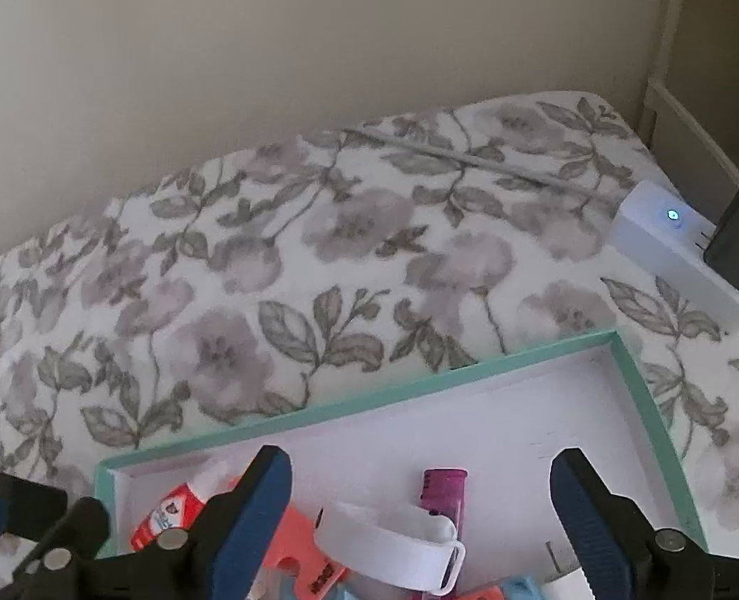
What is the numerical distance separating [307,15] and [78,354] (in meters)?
0.328

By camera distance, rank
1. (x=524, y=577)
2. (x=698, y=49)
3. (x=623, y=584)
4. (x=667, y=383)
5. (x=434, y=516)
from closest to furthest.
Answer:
1. (x=623, y=584)
2. (x=524, y=577)
3. (x=434, y=516)
4. (x=667, y=383)
5. (x=698, y=49)

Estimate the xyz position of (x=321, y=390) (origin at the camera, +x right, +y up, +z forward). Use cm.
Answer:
(-2.6, -4.9, 23.2)

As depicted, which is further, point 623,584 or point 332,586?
point 332,586

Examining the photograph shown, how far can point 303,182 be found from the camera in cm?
32.4

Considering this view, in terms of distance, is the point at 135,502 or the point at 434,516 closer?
the point at 434,516

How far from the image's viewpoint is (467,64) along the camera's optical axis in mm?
364

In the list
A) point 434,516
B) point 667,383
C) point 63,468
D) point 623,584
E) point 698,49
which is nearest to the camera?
point 623,584

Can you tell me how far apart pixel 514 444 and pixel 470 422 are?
0.080 ft

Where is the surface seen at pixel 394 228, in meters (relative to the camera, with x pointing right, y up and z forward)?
(0.016, 0.047, 0.283)

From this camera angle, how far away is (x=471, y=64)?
1.193 ft

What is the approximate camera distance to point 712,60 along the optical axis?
0.292 meters

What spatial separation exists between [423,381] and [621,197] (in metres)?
0.209

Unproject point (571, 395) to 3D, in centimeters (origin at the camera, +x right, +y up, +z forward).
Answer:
(10.3, -4.8, 20.1)

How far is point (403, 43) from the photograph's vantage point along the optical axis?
13.58 inches

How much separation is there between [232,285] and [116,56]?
0.865ft

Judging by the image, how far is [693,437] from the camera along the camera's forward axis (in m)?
0.175

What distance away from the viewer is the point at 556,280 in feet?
0.796

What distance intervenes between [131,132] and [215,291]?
0.753 ft

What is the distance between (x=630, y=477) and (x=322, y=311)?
7.51 inches

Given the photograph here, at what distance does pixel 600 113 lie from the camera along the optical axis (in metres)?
0.328

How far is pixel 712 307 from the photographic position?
20.6cm

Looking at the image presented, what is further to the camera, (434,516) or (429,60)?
(429,60)
